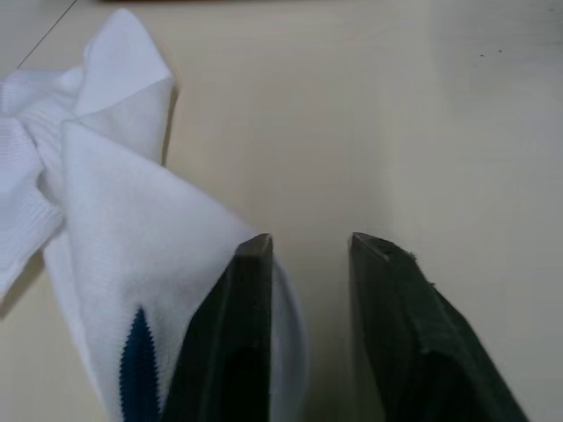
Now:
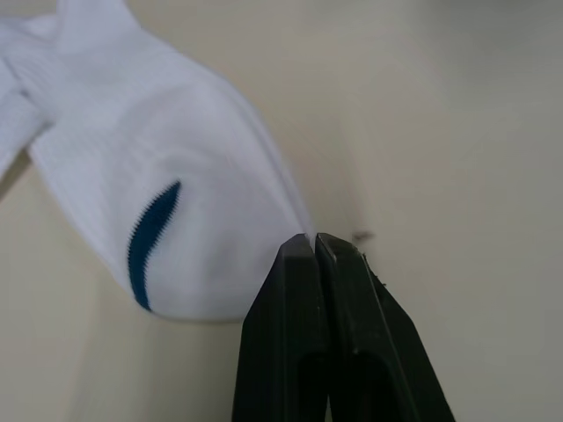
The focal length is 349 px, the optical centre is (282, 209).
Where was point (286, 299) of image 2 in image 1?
on the gripper
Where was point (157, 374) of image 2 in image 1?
out of view
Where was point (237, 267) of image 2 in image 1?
out of view
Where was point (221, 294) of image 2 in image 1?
out of view
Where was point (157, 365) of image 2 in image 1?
out of view
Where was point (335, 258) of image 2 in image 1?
on the gripper
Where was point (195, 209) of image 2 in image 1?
out of view
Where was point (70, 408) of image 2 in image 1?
out of view
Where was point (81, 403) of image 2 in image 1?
out of view
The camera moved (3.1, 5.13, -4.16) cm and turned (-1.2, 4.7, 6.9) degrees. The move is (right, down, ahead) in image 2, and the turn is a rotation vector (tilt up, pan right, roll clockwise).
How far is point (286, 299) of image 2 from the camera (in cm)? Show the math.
In image 1: it moves with the camera, so can't triangulate
Depth by eye ≈ 6.5 cm
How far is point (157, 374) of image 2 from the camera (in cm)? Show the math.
In image 1: out of view, so can't triangulate
Depth by eye ≈ 9.7 cm
